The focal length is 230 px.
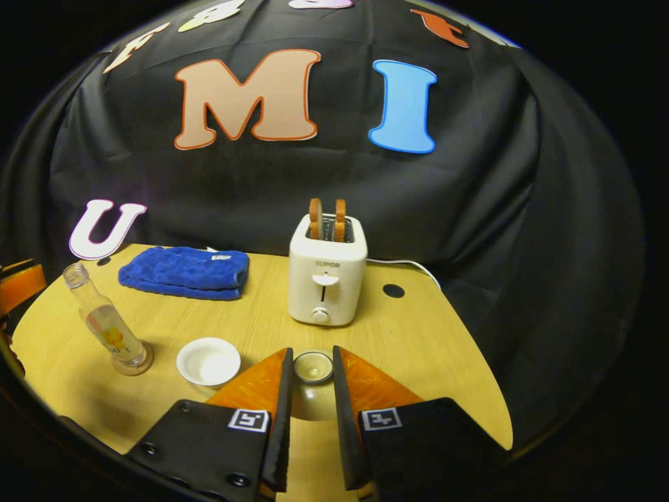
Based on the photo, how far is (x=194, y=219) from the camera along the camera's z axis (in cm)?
58.6

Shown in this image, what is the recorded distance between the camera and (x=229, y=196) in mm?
564

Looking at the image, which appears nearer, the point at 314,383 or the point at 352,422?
the point at 352,422

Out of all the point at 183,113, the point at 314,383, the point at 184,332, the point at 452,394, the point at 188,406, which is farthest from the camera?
the point at 183,113

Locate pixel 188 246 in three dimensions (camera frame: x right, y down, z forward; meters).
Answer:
(-0.480, -0.021, 0.630)

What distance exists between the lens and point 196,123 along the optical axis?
0.416m

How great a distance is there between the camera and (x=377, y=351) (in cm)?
34.7

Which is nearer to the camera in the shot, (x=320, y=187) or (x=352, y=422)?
(x=352, y=422)

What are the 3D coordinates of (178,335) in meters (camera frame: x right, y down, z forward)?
(-0.277, 0.171, 0.305)

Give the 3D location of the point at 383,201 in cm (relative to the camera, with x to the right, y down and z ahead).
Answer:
(12.5, -14.0, 54.5)

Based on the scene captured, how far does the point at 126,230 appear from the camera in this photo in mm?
488

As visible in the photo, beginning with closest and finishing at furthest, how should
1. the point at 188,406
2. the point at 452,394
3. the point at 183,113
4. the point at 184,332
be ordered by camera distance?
the point at 188,406, the point at 452,394, the point at 184,332, the point at 183,113

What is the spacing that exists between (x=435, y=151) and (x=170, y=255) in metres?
0.756

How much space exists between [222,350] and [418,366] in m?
0.310

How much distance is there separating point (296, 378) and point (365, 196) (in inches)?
19.89

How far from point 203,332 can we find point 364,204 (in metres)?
0.485

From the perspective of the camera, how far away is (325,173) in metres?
0.533

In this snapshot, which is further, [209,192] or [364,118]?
[209,192]

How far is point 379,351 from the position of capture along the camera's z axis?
348 mm

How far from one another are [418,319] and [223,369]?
38.1 cm

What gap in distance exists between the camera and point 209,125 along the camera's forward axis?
429 mm

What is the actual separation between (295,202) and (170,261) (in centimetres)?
37.7

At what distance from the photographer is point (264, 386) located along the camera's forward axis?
0.294 ft
